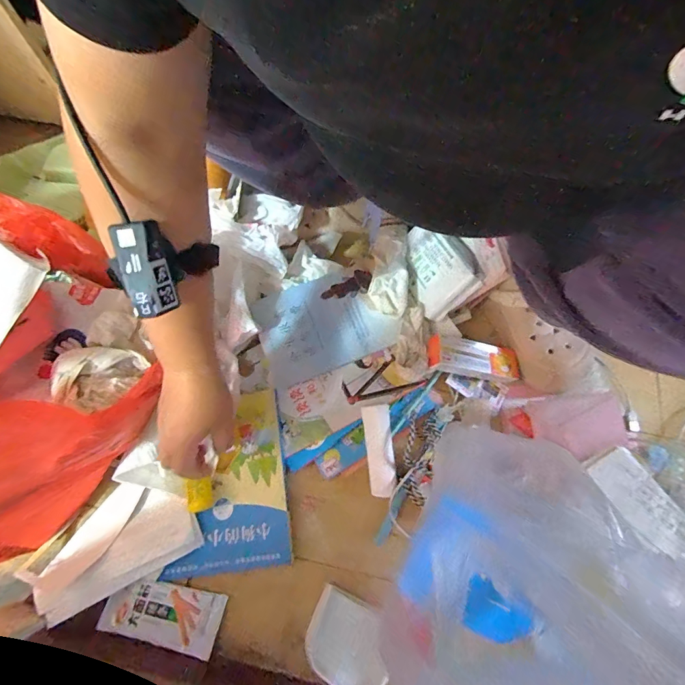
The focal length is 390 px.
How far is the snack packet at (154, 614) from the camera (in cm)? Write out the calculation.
Edges: (109, 597), (219, 629)
Actual size ≈ 13.7 cm
Size in pixels = √((219 − 109)² + (629 − 597)²) = 115 px
Distance = focal length × actual size ÷ size in pixels = 390 × 13.7 ÷ 115 = 46.5 cm
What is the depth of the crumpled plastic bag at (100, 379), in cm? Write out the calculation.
Edges: (51, 366), (150, 366)
Actual size ≈ 10.9 cm
Size in pixels = 150 − 51 = 99 px
Distance = focal length × actual size ÷ size in pixels = 390 × 10.9 ÷ 99 = 42.9 cm
